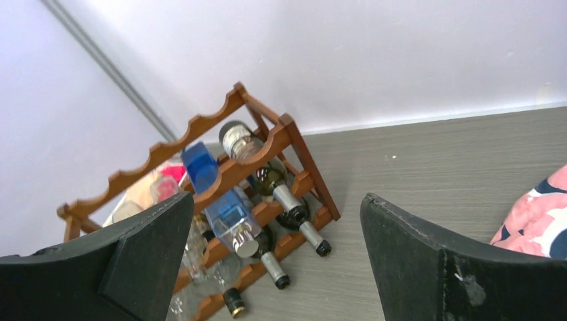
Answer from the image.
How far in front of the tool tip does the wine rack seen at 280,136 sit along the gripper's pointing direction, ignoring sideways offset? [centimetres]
22.9 cm

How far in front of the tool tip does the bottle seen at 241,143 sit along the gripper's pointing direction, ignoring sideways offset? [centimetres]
31.3 cm

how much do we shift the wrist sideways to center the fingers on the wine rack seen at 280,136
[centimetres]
right by 0.4 cm

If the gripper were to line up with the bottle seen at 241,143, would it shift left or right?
left

